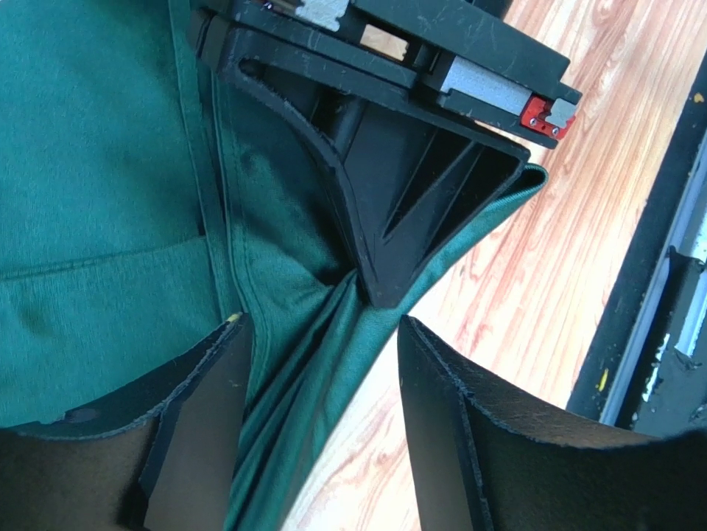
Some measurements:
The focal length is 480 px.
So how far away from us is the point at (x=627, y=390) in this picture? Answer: 25.7 cm
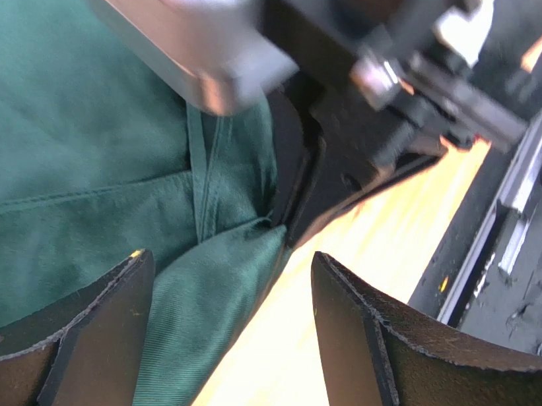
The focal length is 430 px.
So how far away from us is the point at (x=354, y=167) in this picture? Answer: 12.7 cm
